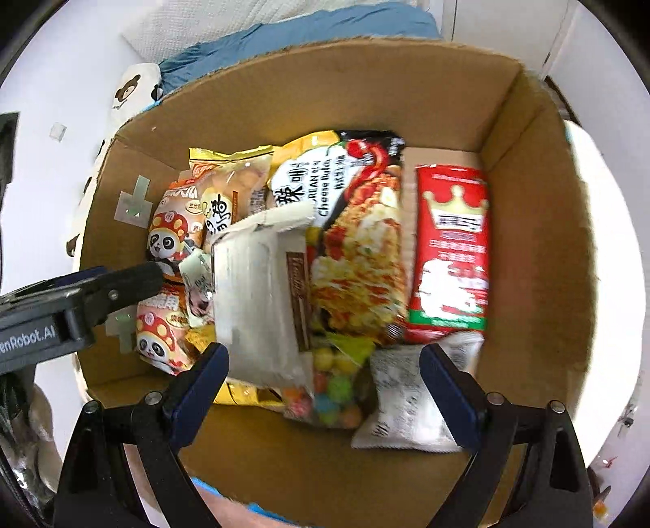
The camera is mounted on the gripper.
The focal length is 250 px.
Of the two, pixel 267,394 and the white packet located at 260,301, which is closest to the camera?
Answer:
The white packet located at 260,301.
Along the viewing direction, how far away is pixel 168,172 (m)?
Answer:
About 0.241 metres.
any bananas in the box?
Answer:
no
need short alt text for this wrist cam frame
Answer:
Gripper over a cardboard box of snack packets
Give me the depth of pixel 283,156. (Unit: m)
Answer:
About 0.202 metres.
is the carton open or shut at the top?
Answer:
open
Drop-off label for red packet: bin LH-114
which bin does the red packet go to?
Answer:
LH-114
